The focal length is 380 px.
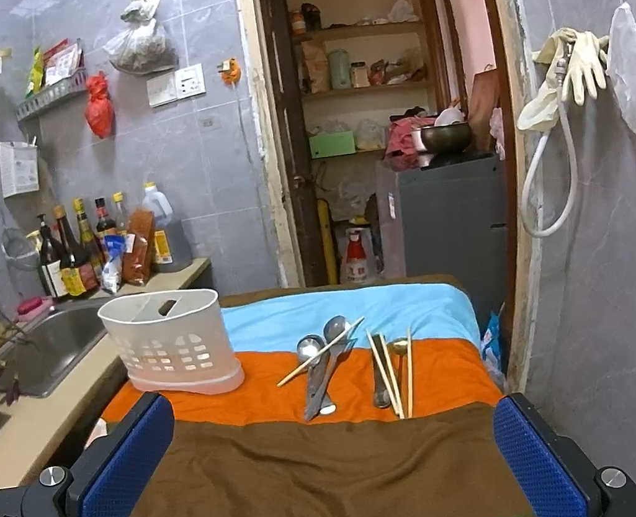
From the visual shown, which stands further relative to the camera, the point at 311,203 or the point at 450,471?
the point at 311,203

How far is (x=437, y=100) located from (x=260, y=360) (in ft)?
6.605

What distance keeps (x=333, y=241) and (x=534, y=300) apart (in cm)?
132.4

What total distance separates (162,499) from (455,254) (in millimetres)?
1346

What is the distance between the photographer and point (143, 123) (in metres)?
0.982

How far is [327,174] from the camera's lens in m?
2.258

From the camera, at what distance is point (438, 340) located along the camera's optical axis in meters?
0.530

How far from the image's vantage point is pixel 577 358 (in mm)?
931

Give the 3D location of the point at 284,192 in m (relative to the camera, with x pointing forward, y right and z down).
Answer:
(1.058, -0.094, -0.186)

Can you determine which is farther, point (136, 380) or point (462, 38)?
point (462, 38)

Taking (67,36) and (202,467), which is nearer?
(202,467)

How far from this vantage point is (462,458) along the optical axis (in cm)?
31.1

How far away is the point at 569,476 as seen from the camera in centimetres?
6.1

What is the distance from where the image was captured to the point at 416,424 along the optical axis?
375mm

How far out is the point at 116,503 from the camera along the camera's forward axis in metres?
0.066

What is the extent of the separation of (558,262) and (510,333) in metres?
0.335

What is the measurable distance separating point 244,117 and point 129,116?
0.359 metres

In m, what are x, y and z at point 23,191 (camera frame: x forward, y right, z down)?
(0.865, -0.864, -0.213)

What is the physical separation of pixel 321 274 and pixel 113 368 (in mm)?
1470

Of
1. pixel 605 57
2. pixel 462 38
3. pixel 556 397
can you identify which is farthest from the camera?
pixel 462 38

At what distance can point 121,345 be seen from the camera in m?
0.474

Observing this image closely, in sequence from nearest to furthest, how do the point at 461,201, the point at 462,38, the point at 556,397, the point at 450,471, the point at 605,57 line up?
the point at 450,471
the point at 605,57
the point at 556,397
the point at 461,201
the point at 462,38

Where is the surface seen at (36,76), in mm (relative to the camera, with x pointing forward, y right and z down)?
(836, -865, -578)
